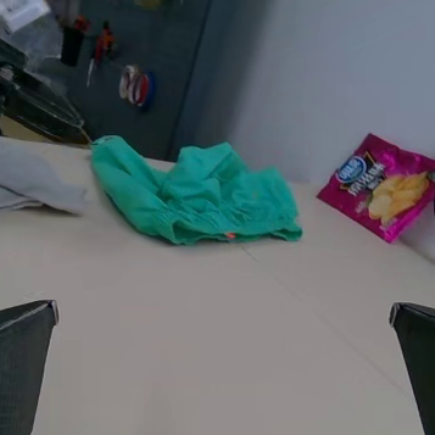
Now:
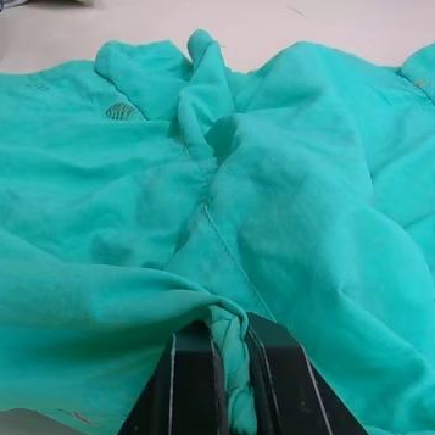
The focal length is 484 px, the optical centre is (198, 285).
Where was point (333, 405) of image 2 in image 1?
on the gripper
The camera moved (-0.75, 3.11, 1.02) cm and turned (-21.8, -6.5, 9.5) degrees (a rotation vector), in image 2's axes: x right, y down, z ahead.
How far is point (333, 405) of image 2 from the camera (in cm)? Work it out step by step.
Same point in image 1: it moves with the camera, so can't triangulate
Depth ≈ 6.6 cm
